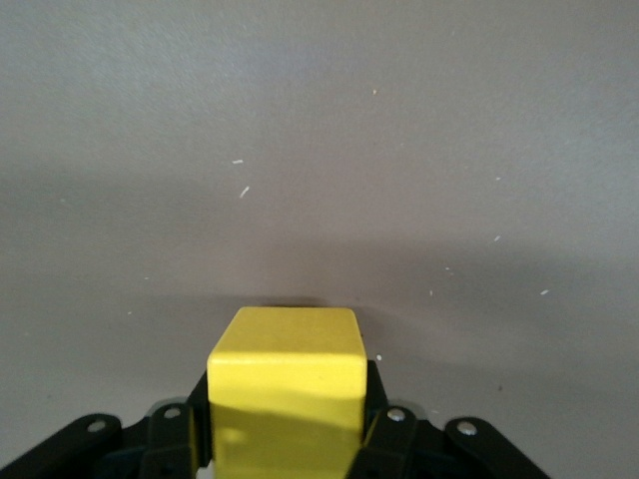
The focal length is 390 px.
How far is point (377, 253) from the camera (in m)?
0.181
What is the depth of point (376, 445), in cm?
9.8
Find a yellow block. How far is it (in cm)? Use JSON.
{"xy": [287, 366], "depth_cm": 11.8}
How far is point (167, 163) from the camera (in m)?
0.178
